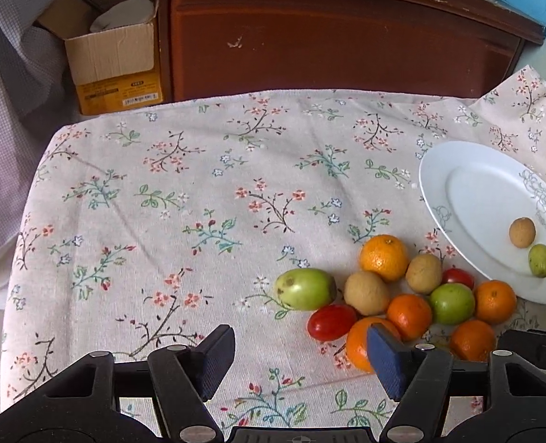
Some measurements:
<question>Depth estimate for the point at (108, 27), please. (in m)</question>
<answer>Approx. 0.509 m</answer>
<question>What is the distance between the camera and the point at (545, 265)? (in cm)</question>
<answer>Approx. 23.4 cm</answer>
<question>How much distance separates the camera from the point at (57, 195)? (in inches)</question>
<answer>Approx. 10.4 in</answer>
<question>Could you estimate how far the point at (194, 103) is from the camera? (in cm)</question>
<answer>Approx. 35.5 cm</answer>
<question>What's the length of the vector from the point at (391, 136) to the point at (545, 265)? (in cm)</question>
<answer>Approx. 20.3 cm</answer>
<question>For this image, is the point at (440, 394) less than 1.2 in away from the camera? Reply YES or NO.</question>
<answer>NO</answer>
